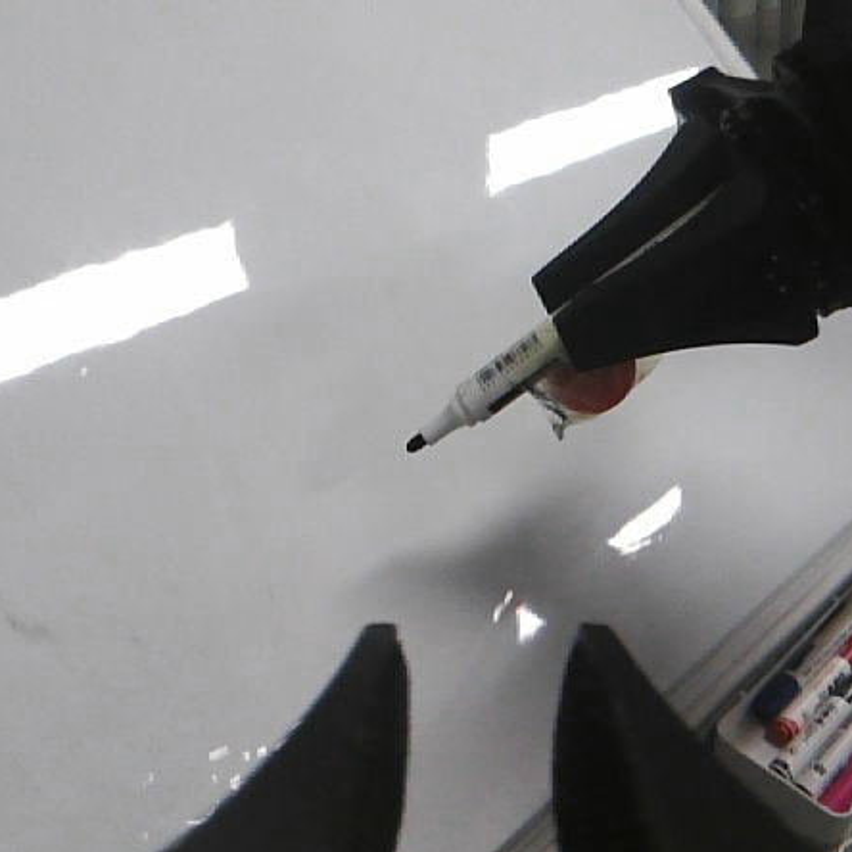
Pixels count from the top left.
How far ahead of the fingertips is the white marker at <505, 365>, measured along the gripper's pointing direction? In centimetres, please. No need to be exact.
approx. 18 centimeters
